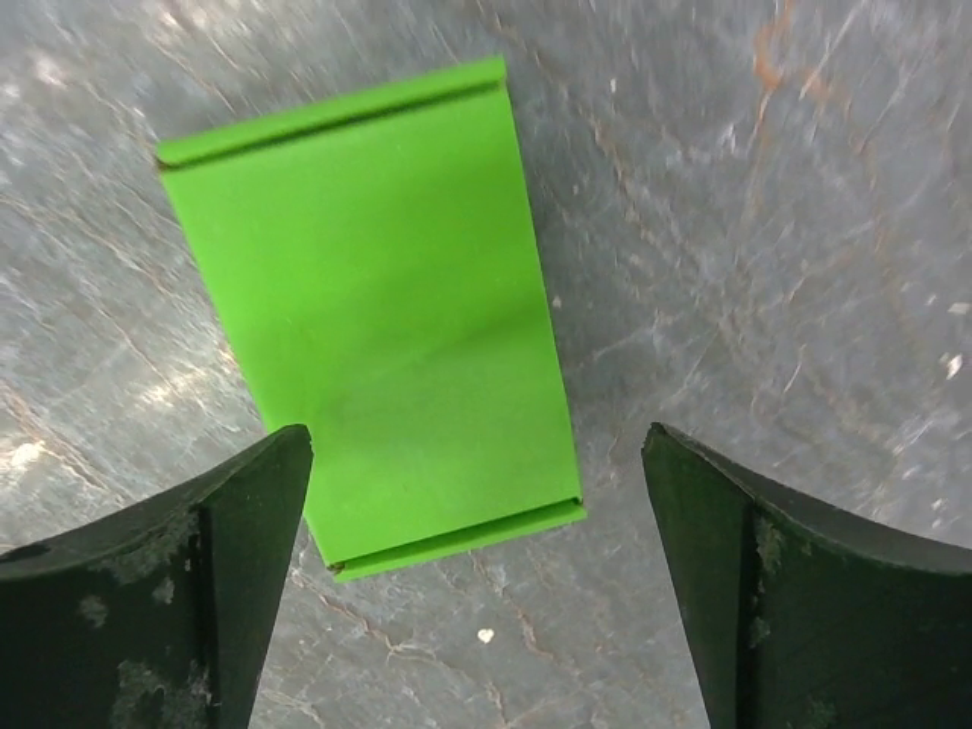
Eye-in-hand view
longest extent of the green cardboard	5 inches
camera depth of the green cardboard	6 inches
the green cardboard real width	3 inches
